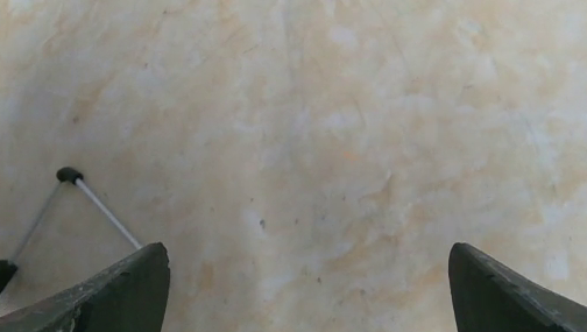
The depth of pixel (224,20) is 39 centimeters.
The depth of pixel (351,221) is 30 centimeters.
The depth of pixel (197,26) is 40 centimeters.
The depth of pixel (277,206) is 33 centimeters.
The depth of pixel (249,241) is 34 centimeters.
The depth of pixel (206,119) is 38 centimeters.
